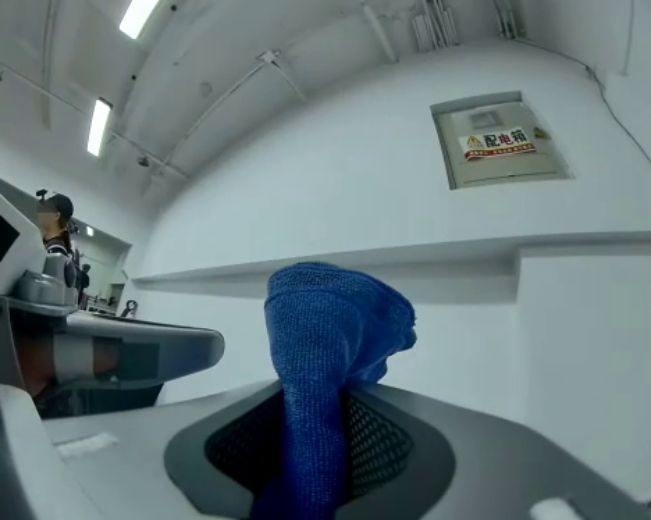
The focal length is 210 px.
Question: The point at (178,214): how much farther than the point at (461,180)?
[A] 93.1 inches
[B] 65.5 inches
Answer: B

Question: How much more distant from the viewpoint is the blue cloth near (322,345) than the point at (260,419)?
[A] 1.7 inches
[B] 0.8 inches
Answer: B

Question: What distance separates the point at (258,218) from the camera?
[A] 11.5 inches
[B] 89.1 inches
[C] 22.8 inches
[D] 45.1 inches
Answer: D

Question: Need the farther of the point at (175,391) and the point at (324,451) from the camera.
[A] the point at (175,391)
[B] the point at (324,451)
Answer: A

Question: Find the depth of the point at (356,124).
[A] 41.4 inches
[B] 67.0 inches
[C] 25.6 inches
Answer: A

